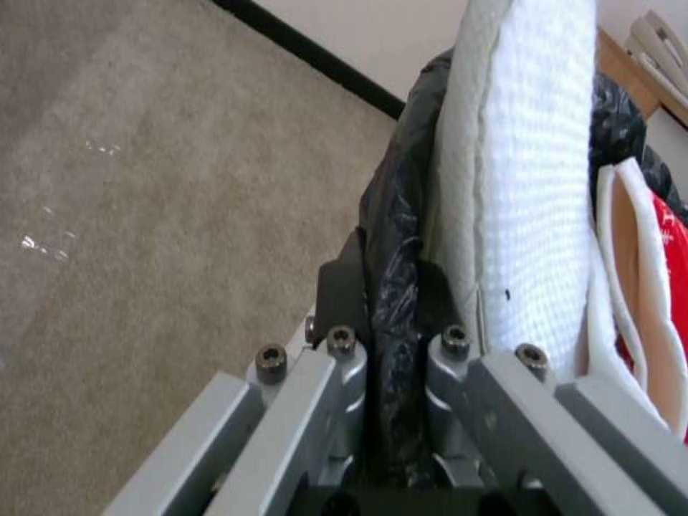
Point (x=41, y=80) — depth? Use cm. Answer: Approximately 53.6 centimetres.
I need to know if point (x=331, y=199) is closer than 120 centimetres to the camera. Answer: Yes.
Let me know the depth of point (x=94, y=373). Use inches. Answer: Approximately 15.3 inches.
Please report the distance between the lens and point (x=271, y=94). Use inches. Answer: Approximately 32.1 inches.
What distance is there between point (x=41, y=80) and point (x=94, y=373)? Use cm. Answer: Approximately 38.5 centimetres.
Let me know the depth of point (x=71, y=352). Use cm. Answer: Approximately 38.7 centimetres.
